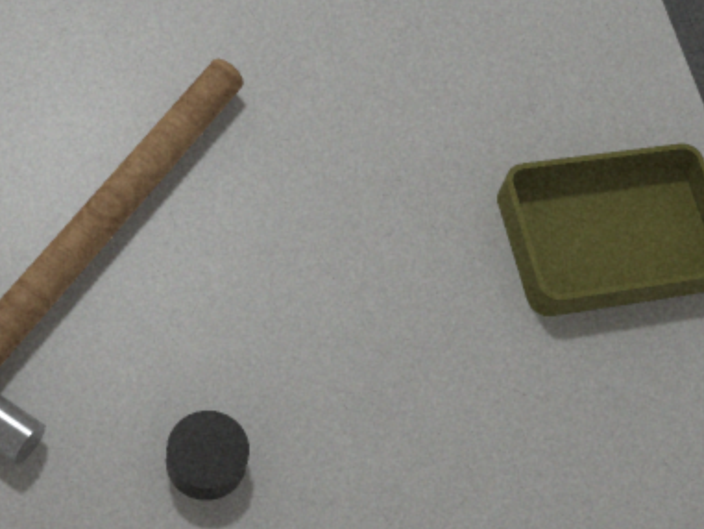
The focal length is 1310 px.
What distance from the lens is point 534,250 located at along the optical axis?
84.0 cm

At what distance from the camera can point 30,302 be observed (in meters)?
0.75

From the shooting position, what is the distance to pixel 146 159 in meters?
0.80

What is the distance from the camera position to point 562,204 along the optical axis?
0.86 m

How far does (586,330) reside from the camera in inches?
32.42

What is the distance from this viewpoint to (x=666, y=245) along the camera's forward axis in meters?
0.86

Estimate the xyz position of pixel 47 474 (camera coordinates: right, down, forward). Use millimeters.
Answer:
(-170, 117, 731)

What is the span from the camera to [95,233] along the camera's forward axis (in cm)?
77.6

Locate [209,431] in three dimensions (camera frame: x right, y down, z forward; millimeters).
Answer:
(-79, 94, 732)

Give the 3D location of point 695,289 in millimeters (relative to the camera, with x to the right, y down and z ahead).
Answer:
(221, 16, 840)

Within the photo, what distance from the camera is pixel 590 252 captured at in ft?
2.77

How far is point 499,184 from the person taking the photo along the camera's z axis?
86.2cm
